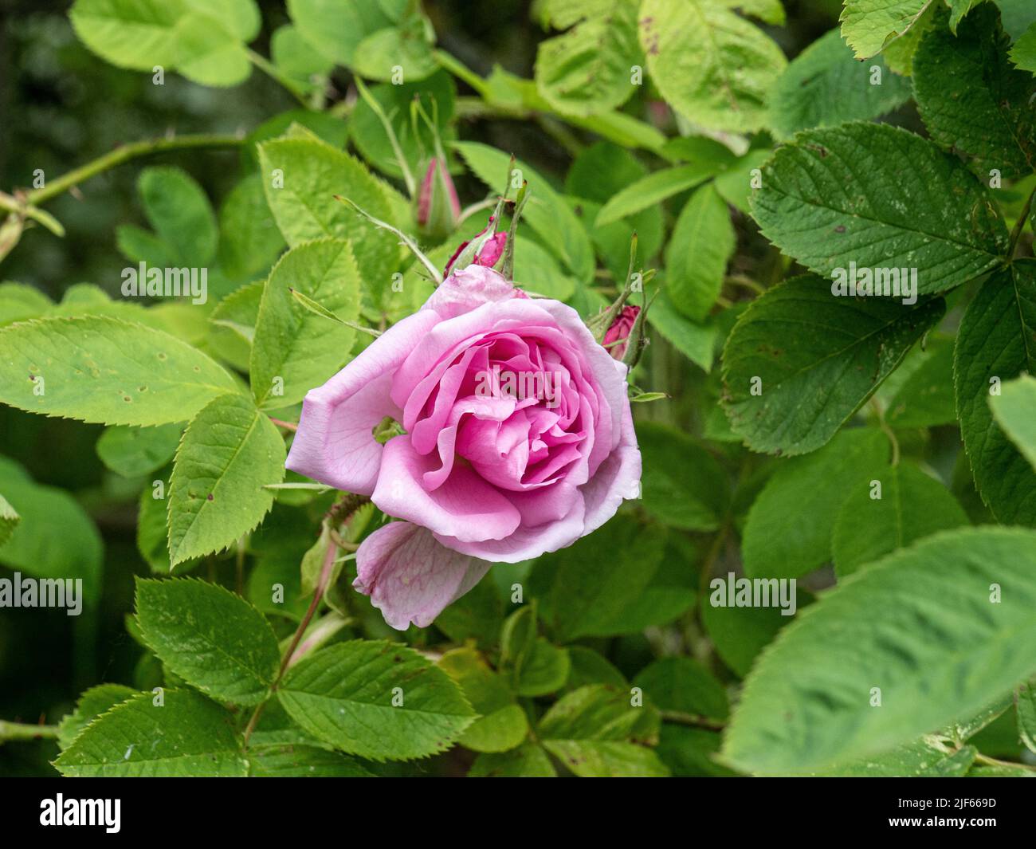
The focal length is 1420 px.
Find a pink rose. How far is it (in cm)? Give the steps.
Position in the image: (473, 440)
Endpoints: (355, 583), (589, 334)
Size in pixels = sqrt((589 - 355)^2 + (583 - 334)^2) = 342 px
True size: about 6.2 cm
Depth = focal length * true size / size in pixels = 1420 * 6.2 / 342 = 25.7 cm
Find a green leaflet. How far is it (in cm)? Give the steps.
Position in the image: (879, 206)
Endpoints: (763, 178), (1005, 237)
Size in pixels = sqrt((1005 - 763)^2 + (237 - 178)^2) = 249 px
True size: about 5.2 cm
Depth = focal length * true size / size in pixels = 1420 * 5.2 / 249 = 29.7 cm
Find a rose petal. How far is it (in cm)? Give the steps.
Position in the image: (413, 575)
Endpoints: (356, 565), (476, 583)
Size in pixels = sqrt((476 - 356)^2 + (583 - 565)^2) = 121 px
True size: about 2.3 cm
Depth = focal length * true size / size in pixels = 1420 * 2.3 / 121 = 27.0 cm
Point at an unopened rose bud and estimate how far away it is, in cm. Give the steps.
Position in the image: (437, 201)
Endpoints: (436, 157), (438, 237)
Size in pixels = sqrt((438 - 436)^2 + (237 - 157)^2) = 80 px
True size: about 1.9 cm
Depth = focal length * true size / size in pixels = 1420 * 1.9 / 80 = 33.7 cm
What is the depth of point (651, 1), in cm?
36.2
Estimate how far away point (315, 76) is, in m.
0.427
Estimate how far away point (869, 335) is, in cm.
30.3
